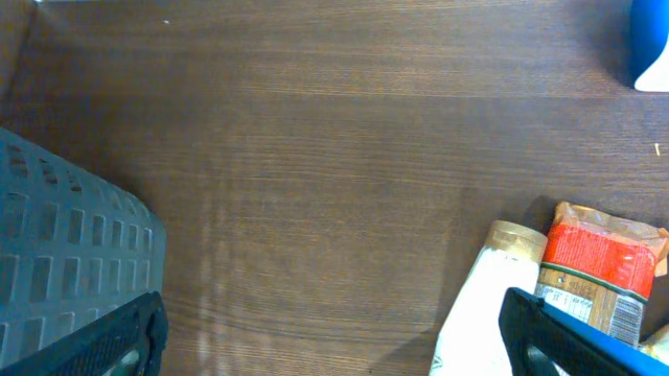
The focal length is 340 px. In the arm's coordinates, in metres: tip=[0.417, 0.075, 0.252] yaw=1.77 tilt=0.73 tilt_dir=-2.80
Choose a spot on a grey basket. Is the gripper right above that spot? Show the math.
Grey basket: pixel (82, 234)
Going straight down, the gripper lands at: (366, 289)
Gap right in the image ~ -0.200 m
Gap up in the image ~ 0.039 m
Image right, in the arm's axes = (cos(yaw), sin(yaw)) = (cos(1.77), sin(1.77)) = (-0.198, 0.980)
Image up, in the arm's axes = (-sin(yaw), cos(yaw)) = (-0.980, -0.198)
Move = gap right * image right + gap up * image up = -0.200 * (-0.198, 0.980) + 0.039 * (-0.980, -0.198) = (0.001, -0.204) m
New position = tip + move = (0.417, 0.075) + (0.001, -0.204) = (0.418, -0.129) m
Length of the move = sqrt(0.001**2 + (-0.204)**2) = 0.204 m
Lined up (within 0.02 m)? 0.204 >= 0.02, so no
